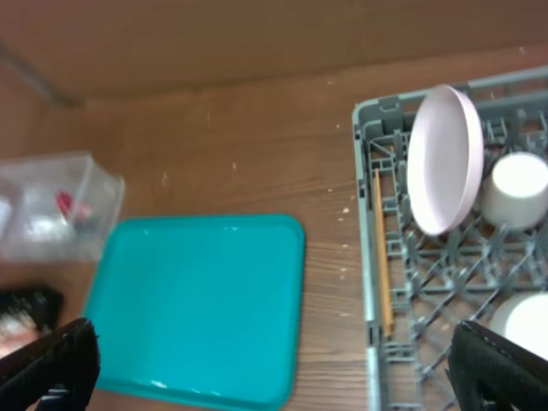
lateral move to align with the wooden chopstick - 151 mm right
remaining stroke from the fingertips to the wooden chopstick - 327 mm
